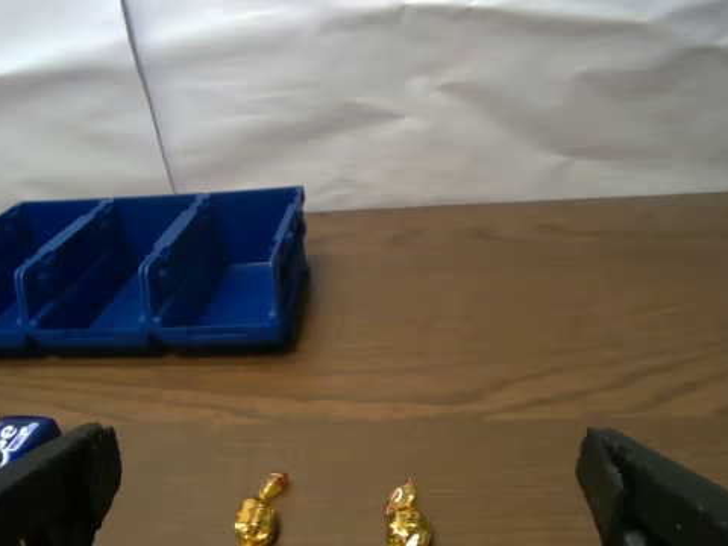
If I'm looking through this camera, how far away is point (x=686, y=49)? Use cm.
51.3
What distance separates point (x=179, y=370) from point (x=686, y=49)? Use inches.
22.7
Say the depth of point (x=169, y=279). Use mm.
378
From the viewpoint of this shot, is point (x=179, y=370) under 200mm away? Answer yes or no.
No
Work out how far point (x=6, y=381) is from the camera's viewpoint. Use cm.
37.8
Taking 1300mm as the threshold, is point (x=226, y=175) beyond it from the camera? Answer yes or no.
No
